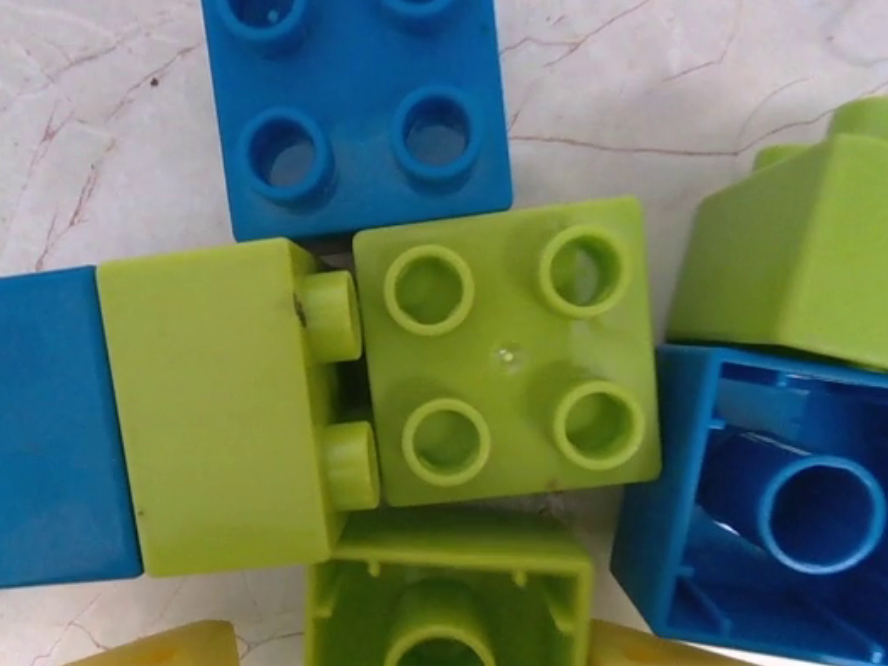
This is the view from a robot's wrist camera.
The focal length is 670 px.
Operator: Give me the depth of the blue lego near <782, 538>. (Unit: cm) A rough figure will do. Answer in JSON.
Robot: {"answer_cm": 8}
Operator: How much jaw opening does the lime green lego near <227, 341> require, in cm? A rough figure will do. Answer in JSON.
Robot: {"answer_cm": 2}
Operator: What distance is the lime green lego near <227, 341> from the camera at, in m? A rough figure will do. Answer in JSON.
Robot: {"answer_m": 0.06}
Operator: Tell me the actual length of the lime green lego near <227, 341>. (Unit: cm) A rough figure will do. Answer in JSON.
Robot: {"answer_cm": 3}
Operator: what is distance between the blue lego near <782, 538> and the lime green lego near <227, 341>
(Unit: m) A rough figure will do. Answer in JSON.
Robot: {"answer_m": 0.06}
